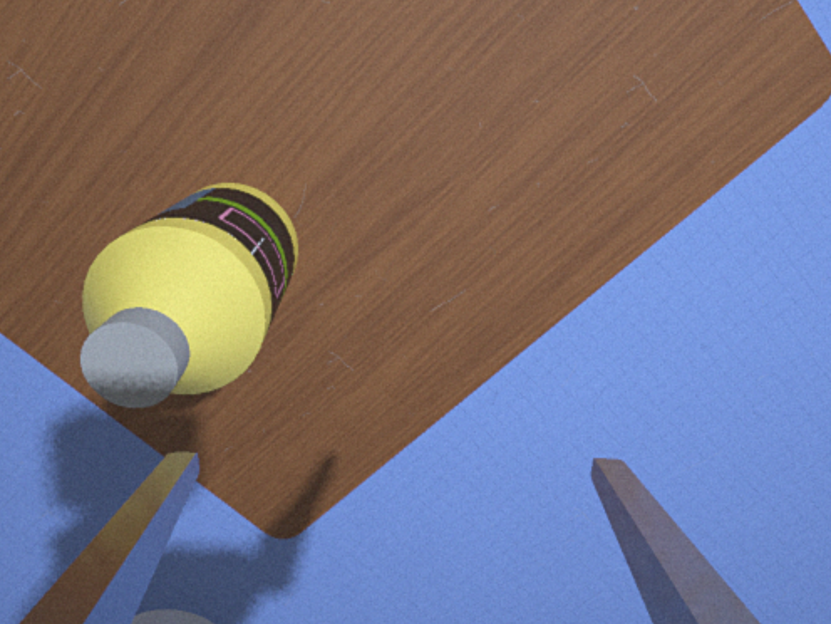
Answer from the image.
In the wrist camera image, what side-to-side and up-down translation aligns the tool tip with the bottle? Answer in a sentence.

Adjust 7.2cm to the left and 0.5cm up.

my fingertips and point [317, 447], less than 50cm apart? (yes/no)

yes

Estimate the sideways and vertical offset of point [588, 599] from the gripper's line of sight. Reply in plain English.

13.7cm to the right and 26.6cm down to line up with point [588, 599].

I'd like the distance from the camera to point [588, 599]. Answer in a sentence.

It's about 41.5cm away.

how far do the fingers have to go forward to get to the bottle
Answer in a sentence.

I'd say 8.8cm.

